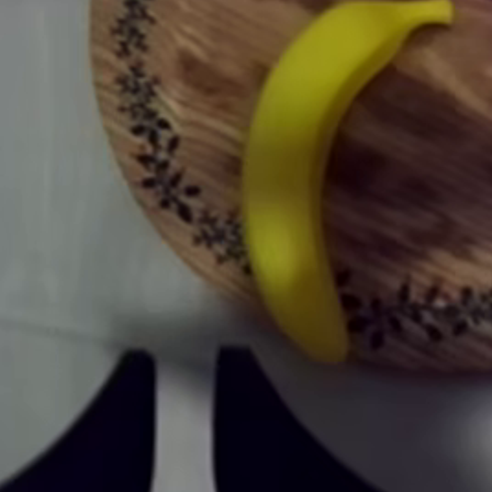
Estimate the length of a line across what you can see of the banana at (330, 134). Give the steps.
Physical size ~ 12.8 cm
Edge pixels: (273, 317), (373, 0)
Size in the image = sqrt((373 - 273)**2 + (317 - 0)**2) = 332 px
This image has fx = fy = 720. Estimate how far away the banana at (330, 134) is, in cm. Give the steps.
Depth = focal length * physical size / size in the image = 720 * 12.8 / 332 = 27.8 cm
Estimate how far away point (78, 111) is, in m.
0.338
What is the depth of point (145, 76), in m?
0.313
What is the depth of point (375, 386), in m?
0.282
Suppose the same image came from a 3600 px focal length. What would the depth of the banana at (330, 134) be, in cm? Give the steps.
Depth = focal length * physical size / size in the image = 3600 * 12.8 / 332 = 138.8 cm
